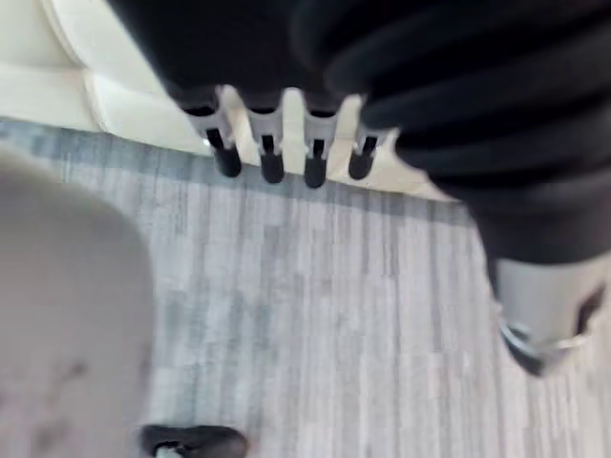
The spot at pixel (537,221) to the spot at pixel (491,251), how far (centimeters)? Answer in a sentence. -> The estimated distance from the spot at pixel (491,251) to the spot at pixel (537,221) is 2.4 cm.
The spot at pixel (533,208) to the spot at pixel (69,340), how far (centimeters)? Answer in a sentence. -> The estimated distance from the spot at pixel (69,340) to the spot at pixel (533,208) is 21.2 cm.
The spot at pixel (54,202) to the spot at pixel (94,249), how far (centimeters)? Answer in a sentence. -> The estimated distance from the spot at pixel (94,249) to the spot at pixel (54,202) is 3.1 cm.
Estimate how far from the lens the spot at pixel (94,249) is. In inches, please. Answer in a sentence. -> The spot at pixel (94,249) lies at roughly 6.5 in from the camera.
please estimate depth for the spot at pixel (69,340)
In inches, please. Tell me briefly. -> The spot at pixel (69,340) sits 5.8 in from the camera.
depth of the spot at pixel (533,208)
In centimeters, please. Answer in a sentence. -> From the viewpoint of this photo, the spot at pixel (533,208) is 9.2 cm away.
